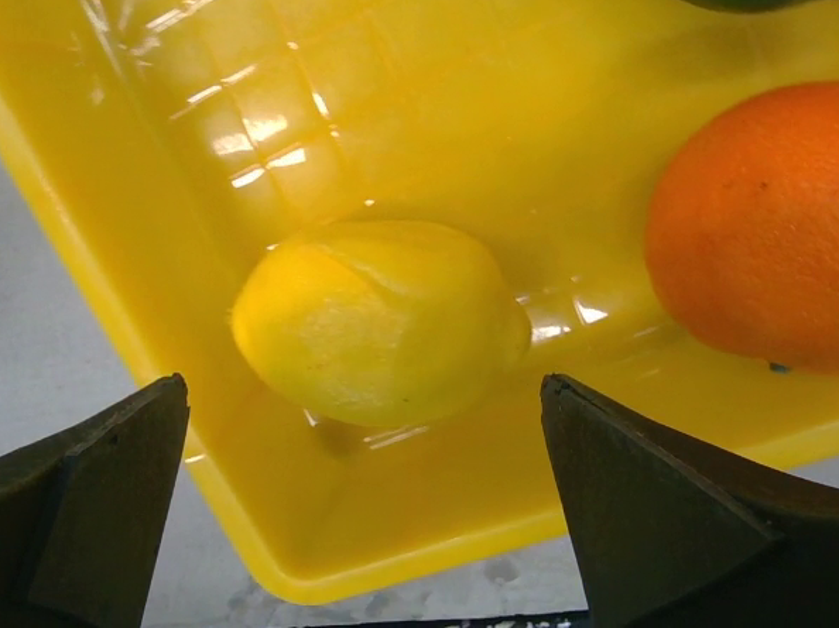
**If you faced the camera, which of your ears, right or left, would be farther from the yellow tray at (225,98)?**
left

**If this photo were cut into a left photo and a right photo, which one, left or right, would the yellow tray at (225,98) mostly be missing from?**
right

